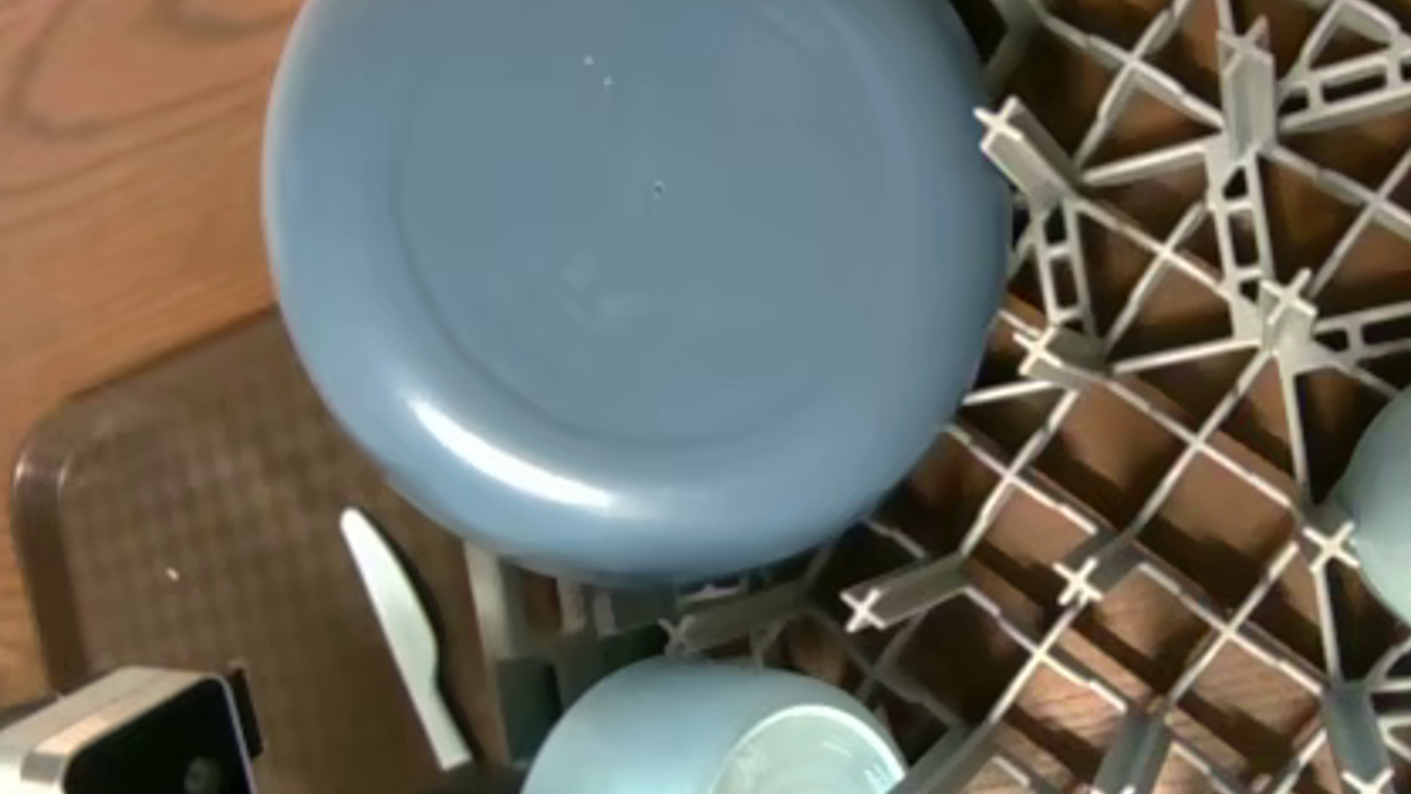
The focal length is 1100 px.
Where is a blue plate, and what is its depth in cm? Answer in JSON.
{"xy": [636, 197], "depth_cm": 24.8}
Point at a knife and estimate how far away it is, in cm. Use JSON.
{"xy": [403, 619], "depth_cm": 43.6}
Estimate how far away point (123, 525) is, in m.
0.504
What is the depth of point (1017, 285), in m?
0.325
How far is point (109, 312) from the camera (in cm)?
49.7
